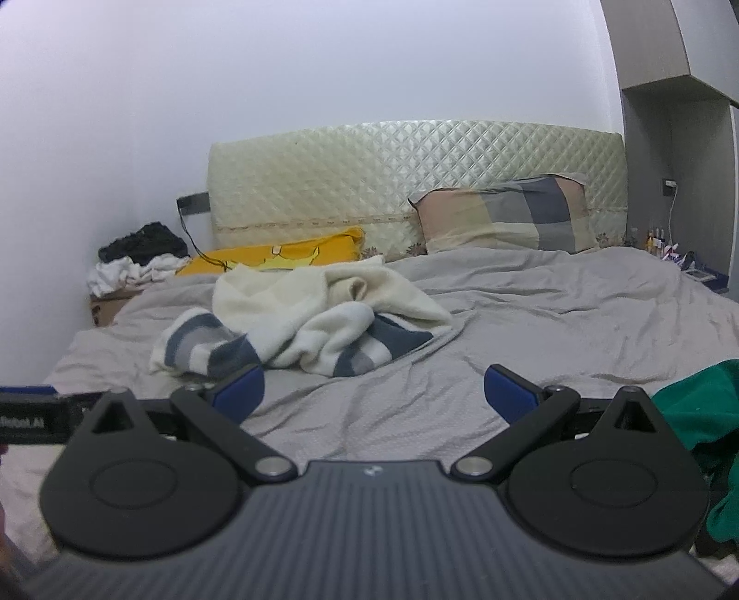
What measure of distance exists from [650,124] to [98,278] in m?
2.335

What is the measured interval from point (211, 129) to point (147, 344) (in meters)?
1.004

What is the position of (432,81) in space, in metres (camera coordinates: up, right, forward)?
(0.802, 0.214, 1.146)

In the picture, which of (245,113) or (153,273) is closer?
(153,273)

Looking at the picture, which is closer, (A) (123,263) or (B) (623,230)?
(A) (123,263)

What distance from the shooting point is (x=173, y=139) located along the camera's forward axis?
1155 mm

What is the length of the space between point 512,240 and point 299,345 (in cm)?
84.4

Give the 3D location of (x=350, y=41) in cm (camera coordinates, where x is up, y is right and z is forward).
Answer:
(96.5, -10.3, 108.5)

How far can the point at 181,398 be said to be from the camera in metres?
0.077

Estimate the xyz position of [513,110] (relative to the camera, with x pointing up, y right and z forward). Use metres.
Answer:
(0.721, 0.552, 1.174)

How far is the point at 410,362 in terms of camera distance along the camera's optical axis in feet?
1.457

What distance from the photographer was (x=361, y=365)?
1.479ft

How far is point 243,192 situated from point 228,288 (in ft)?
2.102

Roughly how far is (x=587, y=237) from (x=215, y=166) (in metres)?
1.417

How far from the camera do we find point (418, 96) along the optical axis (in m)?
1.167

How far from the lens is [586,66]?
1079mm

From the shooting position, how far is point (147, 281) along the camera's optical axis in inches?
35.62

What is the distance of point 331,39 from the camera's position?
1.080 meters

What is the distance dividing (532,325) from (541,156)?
3.071ft

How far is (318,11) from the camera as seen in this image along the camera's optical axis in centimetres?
103.5
